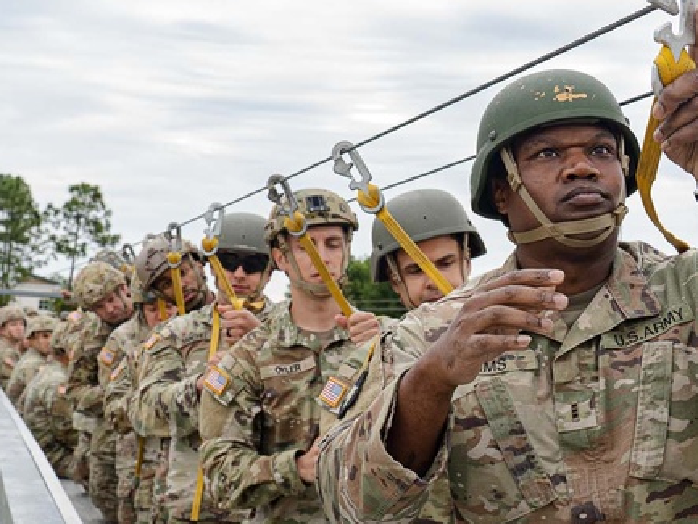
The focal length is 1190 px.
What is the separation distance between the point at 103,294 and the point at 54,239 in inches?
1951

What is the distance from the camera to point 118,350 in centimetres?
894

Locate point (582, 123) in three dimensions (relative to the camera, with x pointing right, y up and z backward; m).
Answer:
(0.52, 0.31, -2.62)

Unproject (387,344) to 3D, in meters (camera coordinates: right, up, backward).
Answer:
(0.09, -0.20, -2.84)

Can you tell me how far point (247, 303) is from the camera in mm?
6790

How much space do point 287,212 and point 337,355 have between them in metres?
0.64

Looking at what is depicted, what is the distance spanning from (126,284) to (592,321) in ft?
25.9

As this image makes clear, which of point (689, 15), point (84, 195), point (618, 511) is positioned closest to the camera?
point (689, 15)

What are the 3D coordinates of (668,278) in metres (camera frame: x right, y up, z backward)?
(0.70, -0.04, -2.58)

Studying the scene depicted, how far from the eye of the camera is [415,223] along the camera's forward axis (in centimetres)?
501

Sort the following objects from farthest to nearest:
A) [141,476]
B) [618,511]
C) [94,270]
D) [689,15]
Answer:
1. [94,270]
2. [141,476]
3. [618,511]
4. [689,15]

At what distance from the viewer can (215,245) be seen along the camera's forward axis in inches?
247

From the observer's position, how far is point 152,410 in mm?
6615

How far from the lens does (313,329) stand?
5.00 metres

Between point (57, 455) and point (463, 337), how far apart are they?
10009mm

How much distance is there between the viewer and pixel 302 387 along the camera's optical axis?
195 inches

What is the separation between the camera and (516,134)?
8.60 feet

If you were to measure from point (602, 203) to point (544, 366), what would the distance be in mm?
370

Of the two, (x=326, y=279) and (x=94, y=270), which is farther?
(x=94, y=270)

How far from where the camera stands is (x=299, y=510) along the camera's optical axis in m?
4.76

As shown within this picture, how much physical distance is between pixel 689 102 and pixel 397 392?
0.85 meters

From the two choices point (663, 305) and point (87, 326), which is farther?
point (87, 326)

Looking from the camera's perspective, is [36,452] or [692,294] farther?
[36,452]
